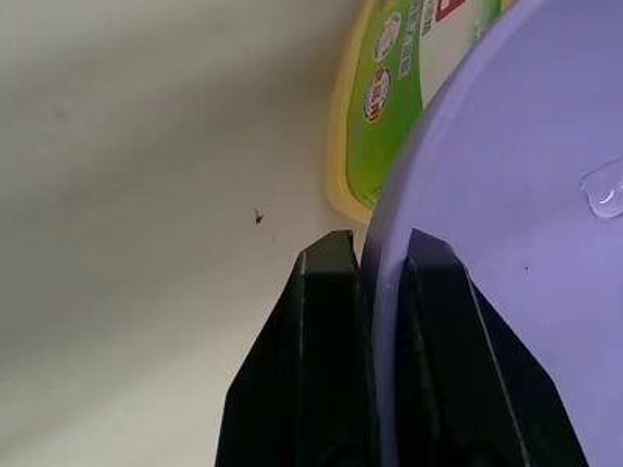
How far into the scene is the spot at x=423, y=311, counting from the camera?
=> 7.0 cm
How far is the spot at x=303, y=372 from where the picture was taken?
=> 6.6 cm
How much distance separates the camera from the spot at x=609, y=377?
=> 13.5 cm
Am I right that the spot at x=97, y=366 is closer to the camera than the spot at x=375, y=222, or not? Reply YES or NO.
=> NO
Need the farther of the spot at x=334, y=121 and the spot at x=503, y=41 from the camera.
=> the spot at x=334, y=121
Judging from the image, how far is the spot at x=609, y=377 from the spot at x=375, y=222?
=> 8.3 cm
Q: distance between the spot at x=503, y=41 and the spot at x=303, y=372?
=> 4.9 cm
